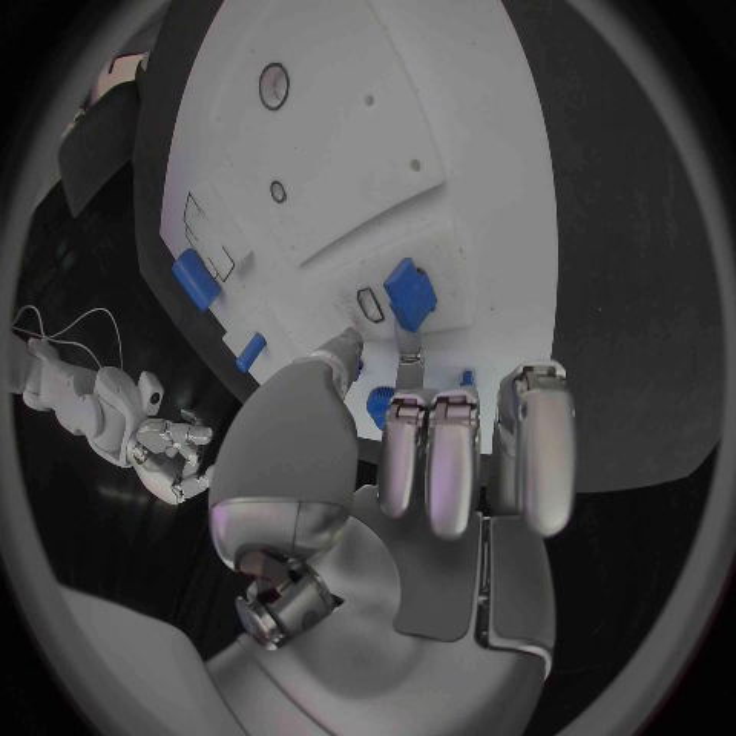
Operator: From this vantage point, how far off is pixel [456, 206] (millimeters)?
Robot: 82 millimeters
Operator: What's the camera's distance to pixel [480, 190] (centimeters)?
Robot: 7.3 centimeters
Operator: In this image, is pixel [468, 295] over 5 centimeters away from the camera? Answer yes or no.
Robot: yes
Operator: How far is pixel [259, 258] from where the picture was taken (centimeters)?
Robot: 15.2 centimeters
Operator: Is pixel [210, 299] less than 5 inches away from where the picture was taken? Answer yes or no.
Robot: no
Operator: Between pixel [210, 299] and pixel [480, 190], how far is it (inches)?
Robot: 10.4 inches
